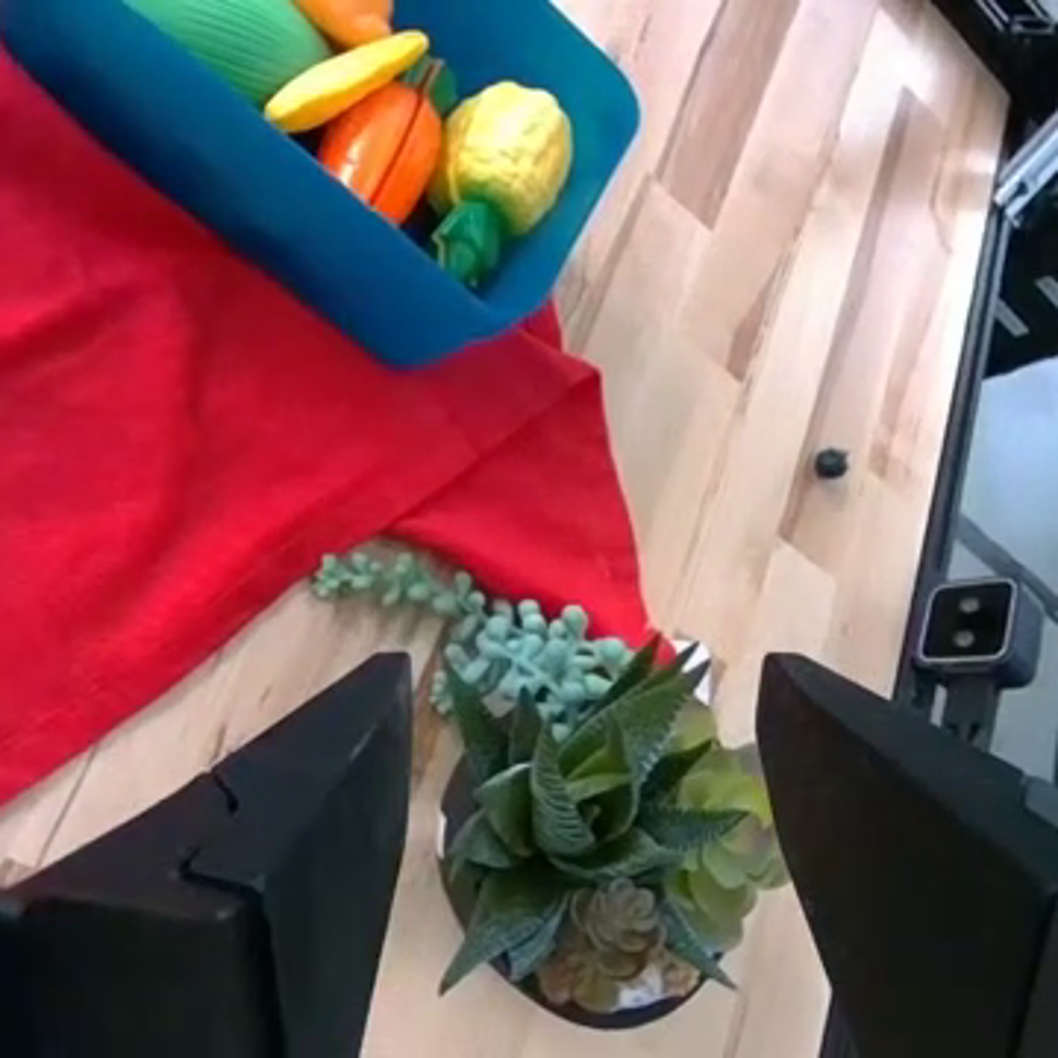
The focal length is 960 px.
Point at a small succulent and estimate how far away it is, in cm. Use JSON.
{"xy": [580, 824], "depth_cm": 23.2}
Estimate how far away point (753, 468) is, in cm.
44.2
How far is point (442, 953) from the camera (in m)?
0.31
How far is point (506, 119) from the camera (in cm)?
33.4
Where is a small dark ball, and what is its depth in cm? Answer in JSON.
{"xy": [836, 459], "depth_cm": 46.2}
